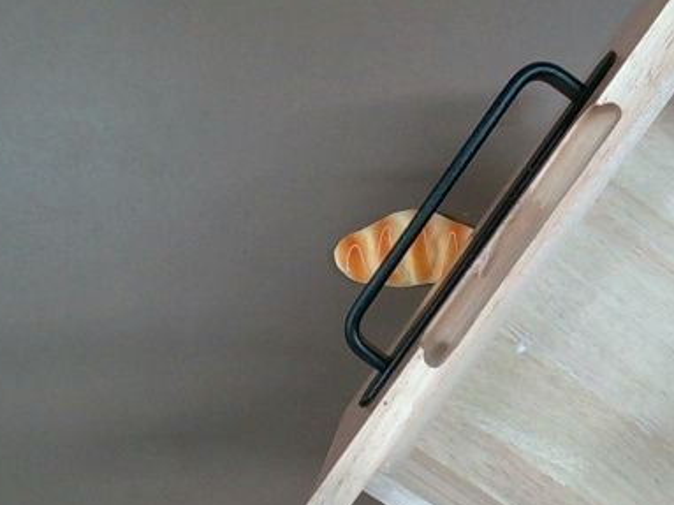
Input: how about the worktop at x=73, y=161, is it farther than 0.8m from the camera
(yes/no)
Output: No.
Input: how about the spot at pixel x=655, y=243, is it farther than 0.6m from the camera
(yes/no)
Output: No.
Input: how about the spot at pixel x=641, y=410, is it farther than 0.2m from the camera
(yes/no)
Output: Yes.
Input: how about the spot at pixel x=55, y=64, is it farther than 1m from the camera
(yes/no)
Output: No.
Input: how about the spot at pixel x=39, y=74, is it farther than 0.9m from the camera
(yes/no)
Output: No.
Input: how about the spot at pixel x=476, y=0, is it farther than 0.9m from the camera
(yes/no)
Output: No.
